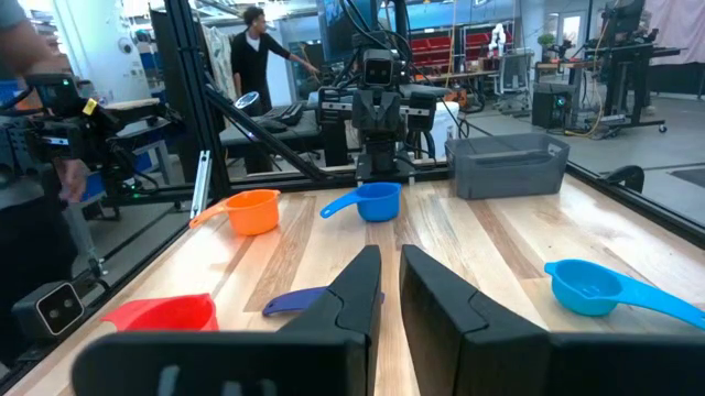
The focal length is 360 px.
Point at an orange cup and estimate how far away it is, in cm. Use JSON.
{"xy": [250, 208], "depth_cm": 56.7}
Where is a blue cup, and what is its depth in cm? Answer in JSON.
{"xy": [376, 197], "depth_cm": 61.0}
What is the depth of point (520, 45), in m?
4.346
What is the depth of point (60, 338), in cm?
37.2
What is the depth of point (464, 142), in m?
0.713
